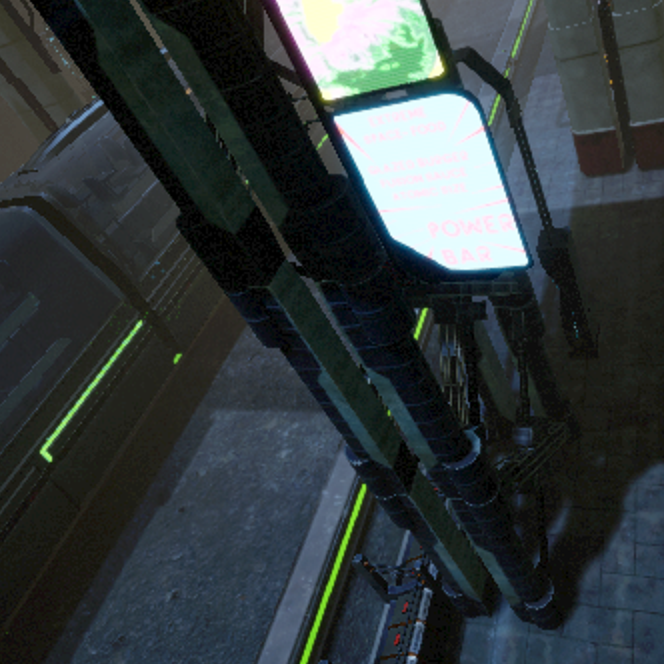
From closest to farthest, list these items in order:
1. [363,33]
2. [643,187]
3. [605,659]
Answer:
1. [363,33]
2. [605,659]
3. [643,187]

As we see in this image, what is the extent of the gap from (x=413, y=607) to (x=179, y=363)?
33.9 feet

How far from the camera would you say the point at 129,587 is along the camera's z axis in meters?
13.4

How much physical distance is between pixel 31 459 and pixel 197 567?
3549mm

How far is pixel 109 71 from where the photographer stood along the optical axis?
384 centimetres

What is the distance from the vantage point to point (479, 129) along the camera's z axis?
3314 millimetres

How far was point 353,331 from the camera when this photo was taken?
16.3ft

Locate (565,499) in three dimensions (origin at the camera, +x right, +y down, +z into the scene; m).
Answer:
(3.37, 2.33, 9.17)

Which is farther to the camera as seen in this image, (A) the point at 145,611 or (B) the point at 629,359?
(A) the point at 145,611

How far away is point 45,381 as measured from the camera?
589 inches

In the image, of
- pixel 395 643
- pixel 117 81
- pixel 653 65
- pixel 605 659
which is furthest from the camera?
pixel 653 65

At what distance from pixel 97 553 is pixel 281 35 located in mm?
13178

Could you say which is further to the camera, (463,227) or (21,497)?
(21,497)

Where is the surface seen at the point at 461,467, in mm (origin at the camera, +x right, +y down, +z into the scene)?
(1206, 1183, 5911)

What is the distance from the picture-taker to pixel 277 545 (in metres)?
12.4

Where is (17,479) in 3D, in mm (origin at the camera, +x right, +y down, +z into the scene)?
(-5364, 2421, 12658)

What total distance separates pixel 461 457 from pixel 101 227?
37.2ft

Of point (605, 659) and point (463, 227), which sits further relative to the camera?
point (605, 659)

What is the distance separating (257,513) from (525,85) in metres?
15.3

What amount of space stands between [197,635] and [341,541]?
118 inches

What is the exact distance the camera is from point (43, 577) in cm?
1435

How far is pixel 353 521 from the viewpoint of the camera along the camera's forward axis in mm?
11690

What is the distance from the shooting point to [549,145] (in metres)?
15.3
